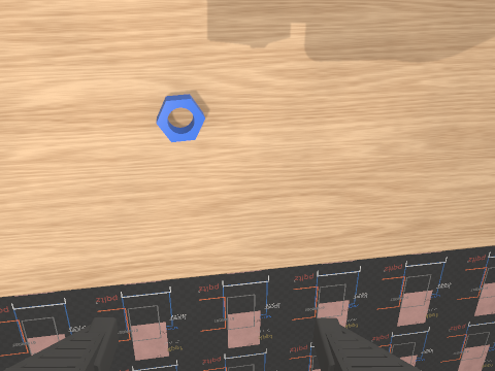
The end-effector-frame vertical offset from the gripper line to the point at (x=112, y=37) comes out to 8 centimetres up.
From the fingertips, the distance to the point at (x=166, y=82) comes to 28 centimetres.
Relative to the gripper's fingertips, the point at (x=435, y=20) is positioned 20 centimetres to the right, 9 centimetres up and 31 centimetres forward.
